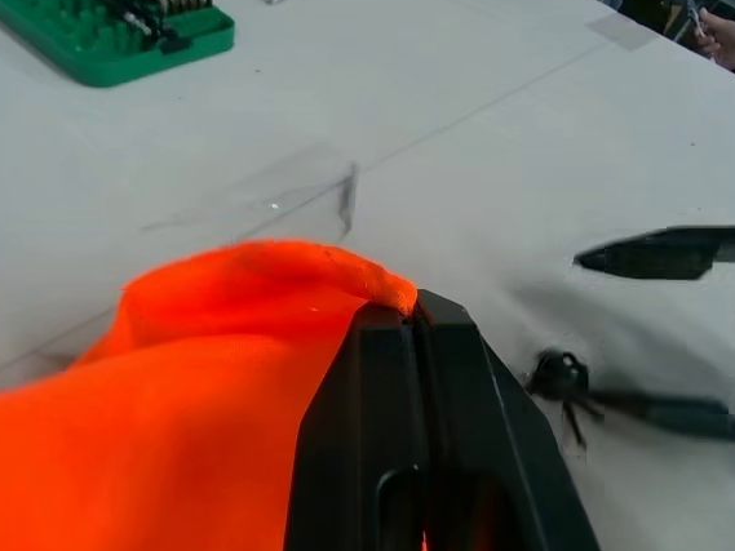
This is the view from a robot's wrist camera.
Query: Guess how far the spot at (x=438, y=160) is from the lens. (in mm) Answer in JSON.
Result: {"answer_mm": 297}
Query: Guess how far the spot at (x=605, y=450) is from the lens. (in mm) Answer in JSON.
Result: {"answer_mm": 197}
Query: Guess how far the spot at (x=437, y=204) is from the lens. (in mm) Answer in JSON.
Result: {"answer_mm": 272}
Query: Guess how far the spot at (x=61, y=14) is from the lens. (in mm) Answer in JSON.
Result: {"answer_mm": 279}
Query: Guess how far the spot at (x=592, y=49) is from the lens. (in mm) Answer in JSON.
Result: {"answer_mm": 473}
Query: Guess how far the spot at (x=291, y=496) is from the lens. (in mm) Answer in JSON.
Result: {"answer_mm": 59}
